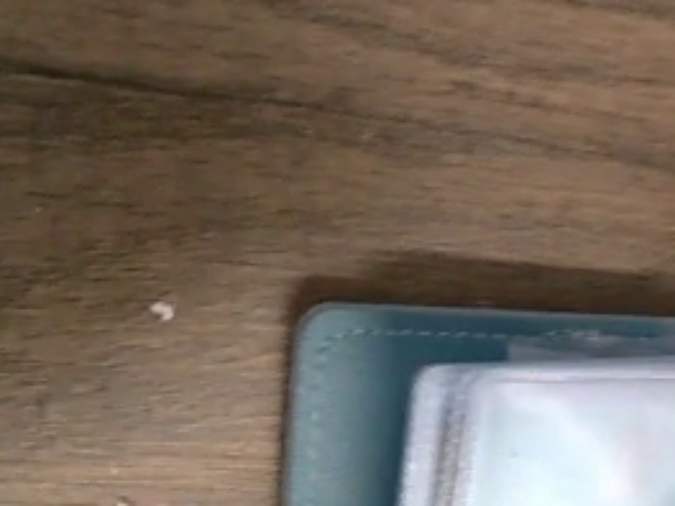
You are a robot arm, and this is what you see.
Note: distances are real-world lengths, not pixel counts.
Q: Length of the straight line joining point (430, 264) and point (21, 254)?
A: Roughly 2.2 inches in a straight line.
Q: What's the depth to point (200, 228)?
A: Looks like 5.7 inches.
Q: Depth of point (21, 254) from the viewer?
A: Point (21, 254) sits about 5.6 inches away.
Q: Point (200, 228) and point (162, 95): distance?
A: Just about 0.7 inches.
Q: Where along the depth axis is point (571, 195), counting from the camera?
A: Somewhere near 6.2 inches.
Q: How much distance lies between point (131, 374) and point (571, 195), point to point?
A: roughly 2.8 inches
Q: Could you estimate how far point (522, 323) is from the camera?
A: Point (522, 323) sits about 6.1 inches away.
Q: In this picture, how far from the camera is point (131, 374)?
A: Maybe 5.8 inches.
